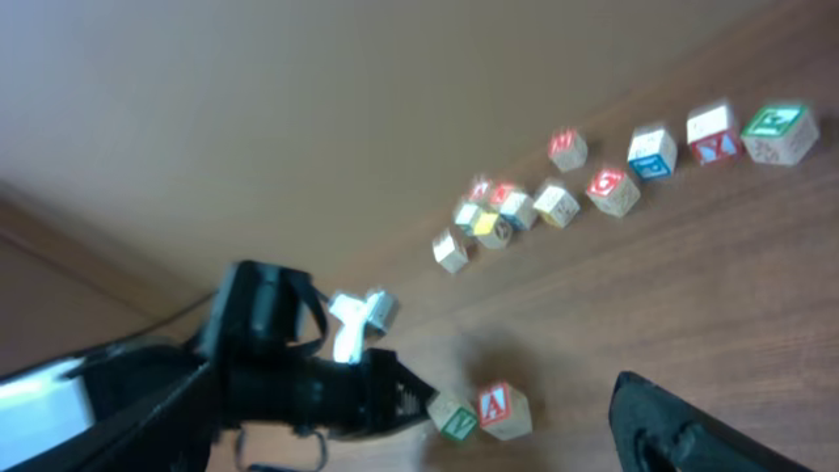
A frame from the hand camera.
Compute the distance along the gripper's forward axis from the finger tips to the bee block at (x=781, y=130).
About 23.1 centimeters, forward only.
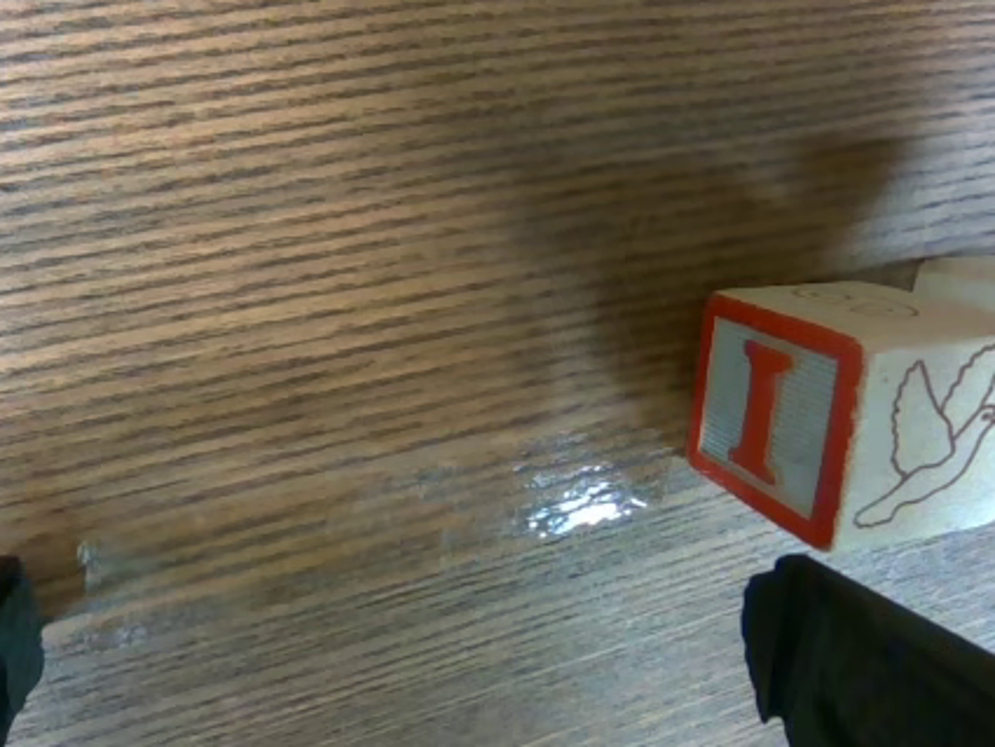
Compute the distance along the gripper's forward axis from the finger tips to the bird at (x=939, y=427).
About 1.1 centimeters, forward only.
